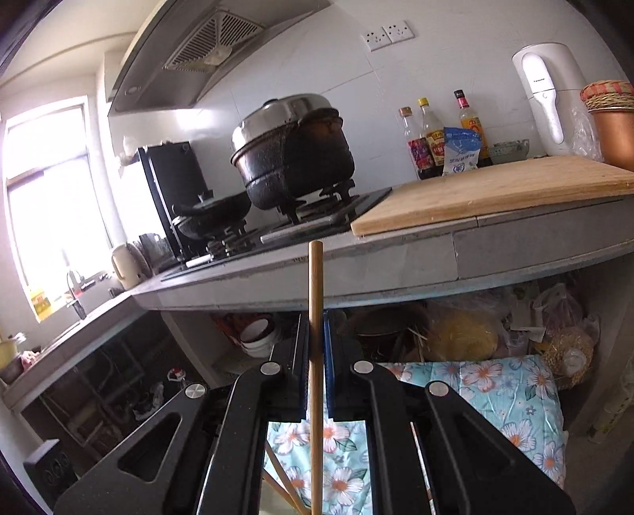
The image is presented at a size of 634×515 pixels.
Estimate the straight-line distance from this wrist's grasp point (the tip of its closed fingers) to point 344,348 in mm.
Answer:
35

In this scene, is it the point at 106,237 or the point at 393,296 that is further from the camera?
the point at 106,237

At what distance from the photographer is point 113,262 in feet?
3.71

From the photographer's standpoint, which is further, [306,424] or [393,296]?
[306,424]

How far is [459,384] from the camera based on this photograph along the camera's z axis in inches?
11.77

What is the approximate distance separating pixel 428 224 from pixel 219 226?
67.7 centimetres

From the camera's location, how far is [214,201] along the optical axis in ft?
2.32

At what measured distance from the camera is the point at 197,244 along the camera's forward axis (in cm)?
80.0

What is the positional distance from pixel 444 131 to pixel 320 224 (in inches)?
19.02

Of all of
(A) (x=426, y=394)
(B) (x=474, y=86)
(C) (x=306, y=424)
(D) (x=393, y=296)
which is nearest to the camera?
(A) (x=426, y=394)

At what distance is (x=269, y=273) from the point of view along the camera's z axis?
0.38 m

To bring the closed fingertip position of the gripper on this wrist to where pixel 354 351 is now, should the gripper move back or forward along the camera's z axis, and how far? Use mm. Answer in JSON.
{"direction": "back", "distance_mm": 34}

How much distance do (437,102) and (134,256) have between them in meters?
1.72

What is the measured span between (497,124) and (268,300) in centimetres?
82.6

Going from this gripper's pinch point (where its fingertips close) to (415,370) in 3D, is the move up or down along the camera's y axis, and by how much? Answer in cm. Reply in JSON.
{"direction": "down", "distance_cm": 15.2}

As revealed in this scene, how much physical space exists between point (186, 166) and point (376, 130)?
37.30 inches

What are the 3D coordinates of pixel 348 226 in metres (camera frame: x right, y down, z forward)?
(0.054, -0.055, 0.375)

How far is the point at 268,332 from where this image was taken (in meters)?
0.84

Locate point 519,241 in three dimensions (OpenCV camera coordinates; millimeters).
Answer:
(226, -22, 198)

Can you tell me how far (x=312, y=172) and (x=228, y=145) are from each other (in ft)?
2.54

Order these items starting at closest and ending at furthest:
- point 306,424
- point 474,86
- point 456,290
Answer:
point 456,290
point 306,424
point 474,86

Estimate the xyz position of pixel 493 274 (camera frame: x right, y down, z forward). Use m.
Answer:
(0.208, 0.015, 0.227)

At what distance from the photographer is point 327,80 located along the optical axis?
708 millimetres

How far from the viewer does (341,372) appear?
8.2cm

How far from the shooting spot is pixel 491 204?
0.20 metres

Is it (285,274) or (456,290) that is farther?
(285,274)

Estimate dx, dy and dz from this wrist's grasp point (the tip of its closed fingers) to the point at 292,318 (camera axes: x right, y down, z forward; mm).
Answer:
(-90, 199, 859)
